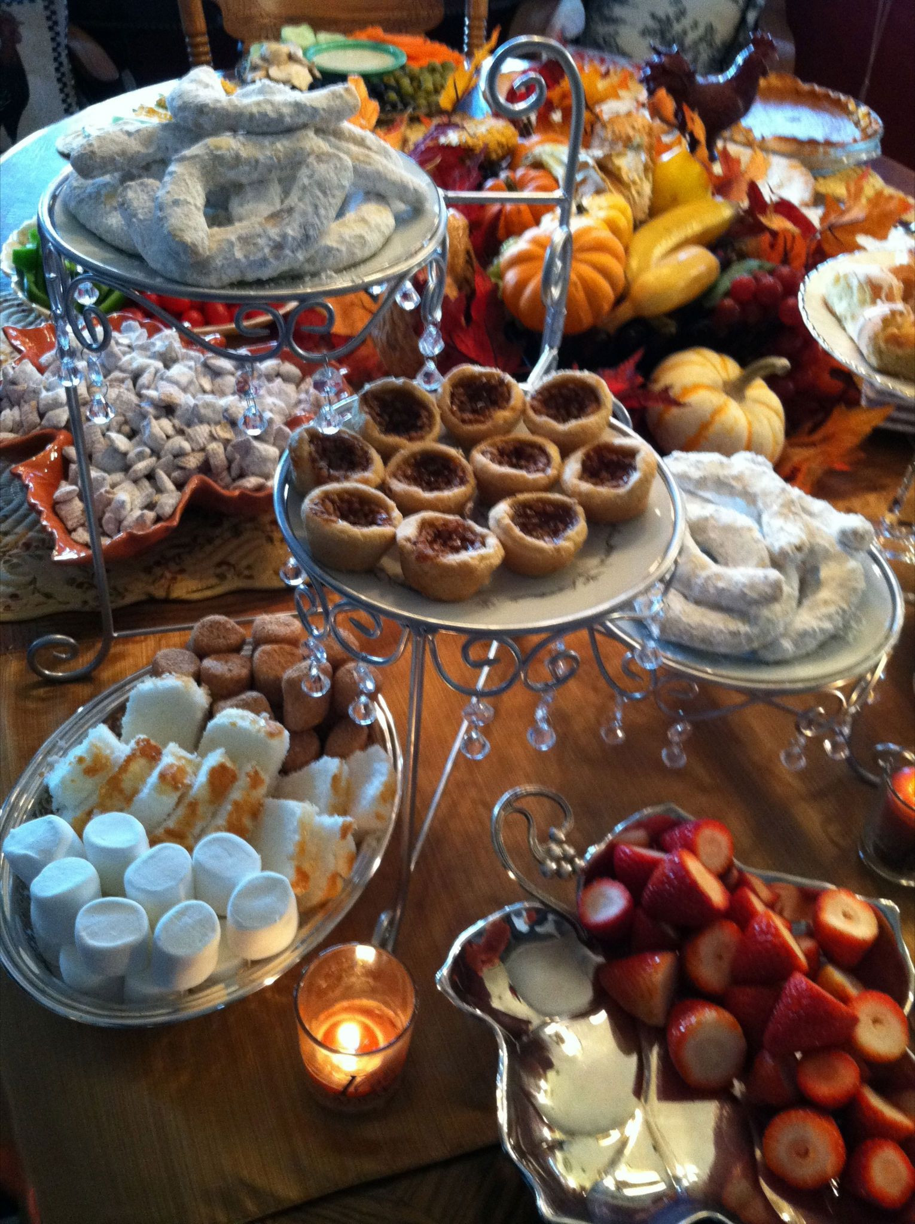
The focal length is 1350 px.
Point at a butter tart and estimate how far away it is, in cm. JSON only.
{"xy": [446, 554], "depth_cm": 56.8}
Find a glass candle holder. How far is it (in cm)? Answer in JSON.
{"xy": [354, 1025], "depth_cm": 64.2}
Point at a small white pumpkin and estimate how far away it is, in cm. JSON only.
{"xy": [718, 404], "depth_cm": 96.5}
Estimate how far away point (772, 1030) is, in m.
0.602
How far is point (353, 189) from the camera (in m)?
0.623
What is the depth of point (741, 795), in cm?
79.3
